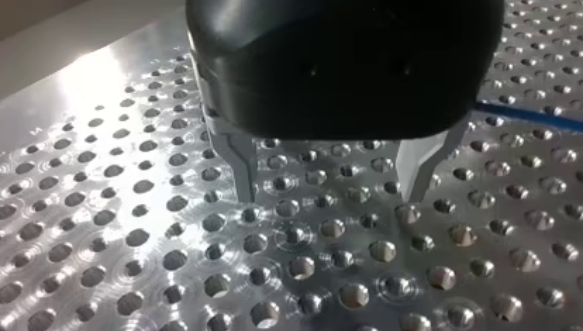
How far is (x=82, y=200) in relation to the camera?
0.18 metres

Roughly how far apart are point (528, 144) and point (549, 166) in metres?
0.01

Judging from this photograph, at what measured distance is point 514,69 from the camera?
22.2 cm

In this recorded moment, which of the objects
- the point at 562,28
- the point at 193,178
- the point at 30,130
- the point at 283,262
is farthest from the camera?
the point at 562,28

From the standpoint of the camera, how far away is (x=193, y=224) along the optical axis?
164mm

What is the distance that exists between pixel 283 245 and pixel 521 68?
162 millimetres

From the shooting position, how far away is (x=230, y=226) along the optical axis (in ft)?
0.53

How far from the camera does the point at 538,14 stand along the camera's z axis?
26.8cm

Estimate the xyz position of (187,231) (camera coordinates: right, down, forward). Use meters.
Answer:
(-0.039, 0.025, 0.162)

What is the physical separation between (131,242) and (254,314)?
58mm

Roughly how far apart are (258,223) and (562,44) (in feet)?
0.66

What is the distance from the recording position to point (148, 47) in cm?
28.5

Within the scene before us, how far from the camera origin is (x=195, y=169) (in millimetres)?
189

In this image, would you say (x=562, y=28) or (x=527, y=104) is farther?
(x=562, y=28)

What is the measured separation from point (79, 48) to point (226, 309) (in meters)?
0.25

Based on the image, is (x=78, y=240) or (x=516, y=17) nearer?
(x=78, y=240)

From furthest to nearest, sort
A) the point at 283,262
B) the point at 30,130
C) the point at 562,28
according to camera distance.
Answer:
1. the point at 562,28
2. the point at 30,130
3. the point at 283,262

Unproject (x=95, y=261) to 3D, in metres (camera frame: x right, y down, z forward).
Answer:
(-0.071, 0.035, 0.155)

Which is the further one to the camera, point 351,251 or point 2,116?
point 2,116

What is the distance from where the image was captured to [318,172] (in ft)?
0.59

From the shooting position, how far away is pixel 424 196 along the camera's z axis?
16.2 centimetres

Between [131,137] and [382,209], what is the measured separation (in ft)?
0.42

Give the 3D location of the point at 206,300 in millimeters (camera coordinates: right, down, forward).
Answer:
(-28, 44, 138)
